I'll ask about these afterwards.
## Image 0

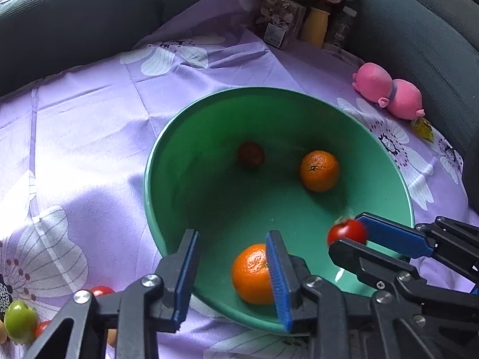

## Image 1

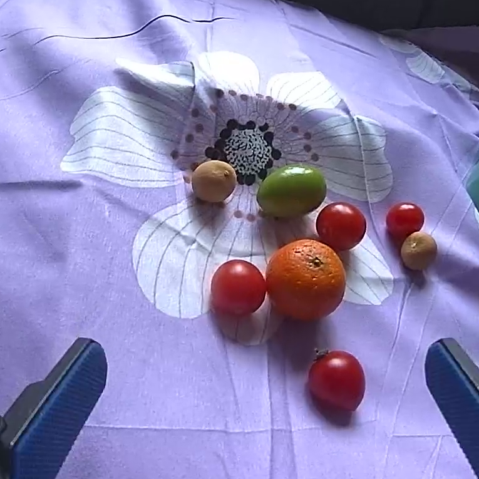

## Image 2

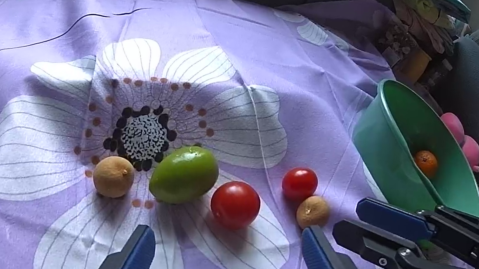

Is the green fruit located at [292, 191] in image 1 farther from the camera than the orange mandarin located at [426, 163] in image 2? No.
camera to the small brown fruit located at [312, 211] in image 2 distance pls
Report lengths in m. 0.174
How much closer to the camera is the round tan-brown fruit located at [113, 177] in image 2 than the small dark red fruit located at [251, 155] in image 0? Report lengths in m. 0.095
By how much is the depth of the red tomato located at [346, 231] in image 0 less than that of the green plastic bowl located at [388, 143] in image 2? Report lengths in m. 0.061
